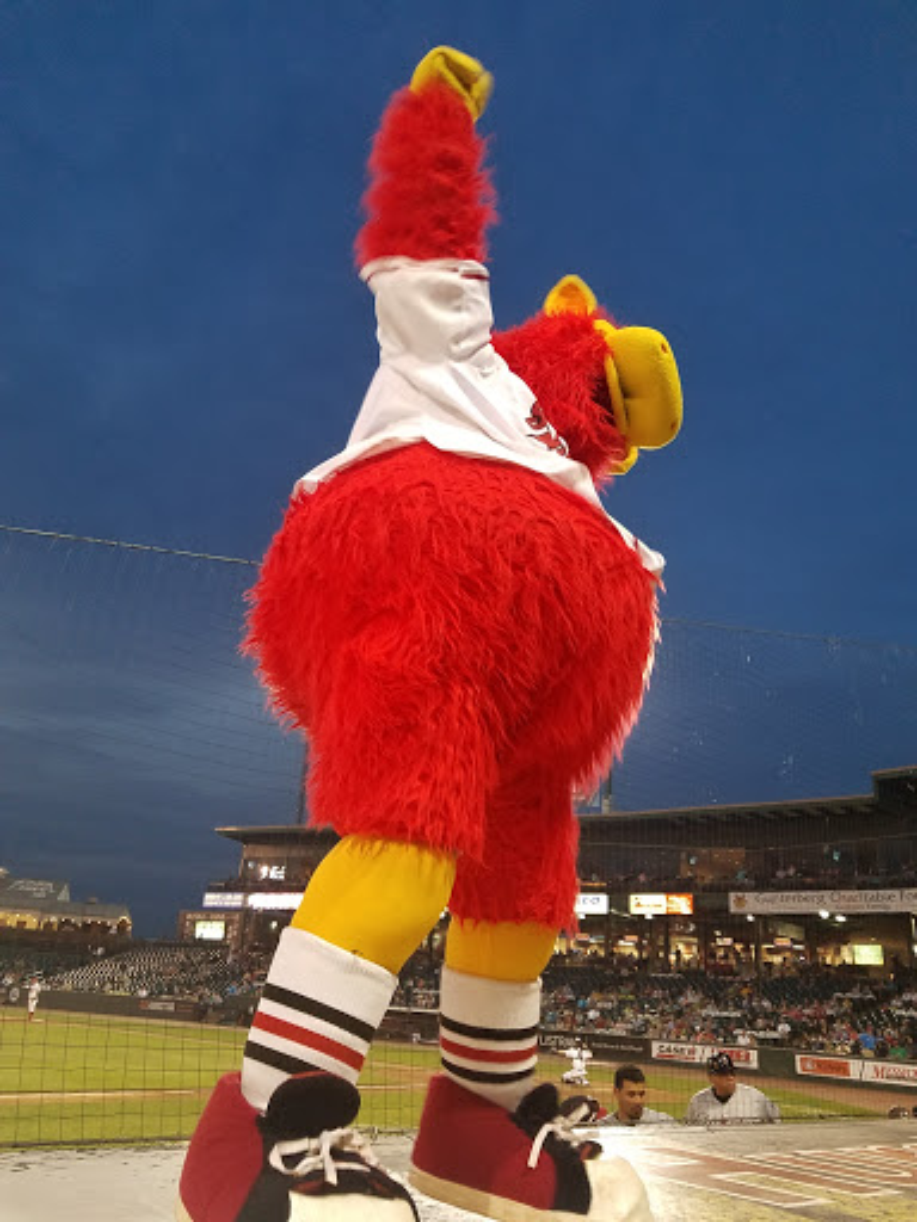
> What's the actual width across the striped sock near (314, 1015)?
Maybe 0.20 m.
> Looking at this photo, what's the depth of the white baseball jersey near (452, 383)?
Depth: 2.96 m.
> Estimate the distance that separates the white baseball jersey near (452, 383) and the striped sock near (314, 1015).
Estimated: 1.27 m.
